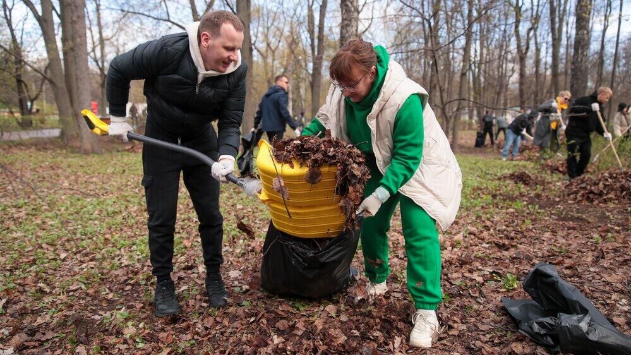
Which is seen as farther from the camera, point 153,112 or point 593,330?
point 153,112

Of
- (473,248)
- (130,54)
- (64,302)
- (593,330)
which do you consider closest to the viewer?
(593,330)

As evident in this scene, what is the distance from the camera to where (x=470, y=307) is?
9.27 ft

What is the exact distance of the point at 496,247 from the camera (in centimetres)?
409

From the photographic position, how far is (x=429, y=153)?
2426 millimetres

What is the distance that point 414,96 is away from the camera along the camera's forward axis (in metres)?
2.29

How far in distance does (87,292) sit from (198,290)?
2.89 ft

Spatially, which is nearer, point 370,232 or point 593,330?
point 593,330

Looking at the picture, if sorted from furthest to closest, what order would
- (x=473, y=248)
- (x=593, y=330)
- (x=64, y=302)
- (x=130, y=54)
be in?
(x=473, y=248), (x=64, y=302), (x=130, y=54), (x=593, y=330)

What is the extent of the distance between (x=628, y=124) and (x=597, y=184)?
15.1ft

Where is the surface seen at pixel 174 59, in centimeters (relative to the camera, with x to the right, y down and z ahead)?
(-86, -72, 244)

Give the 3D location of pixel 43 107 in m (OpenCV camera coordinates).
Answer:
(-17.11, -4.40, 25.33)

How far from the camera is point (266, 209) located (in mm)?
5879

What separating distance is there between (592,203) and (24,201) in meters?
8.25

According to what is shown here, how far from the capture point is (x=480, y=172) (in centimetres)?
895

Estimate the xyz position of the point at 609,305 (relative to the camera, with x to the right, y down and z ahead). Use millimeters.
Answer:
(1986, 865, 2719)

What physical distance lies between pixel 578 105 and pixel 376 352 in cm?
713

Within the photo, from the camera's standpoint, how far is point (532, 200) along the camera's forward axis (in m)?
6.12

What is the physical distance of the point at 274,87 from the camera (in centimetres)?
726

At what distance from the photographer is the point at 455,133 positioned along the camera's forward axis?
1496 centimetres

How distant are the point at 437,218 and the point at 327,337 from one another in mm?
979

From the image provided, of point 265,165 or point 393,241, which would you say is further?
point 393,241

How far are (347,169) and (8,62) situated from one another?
15.2 metres
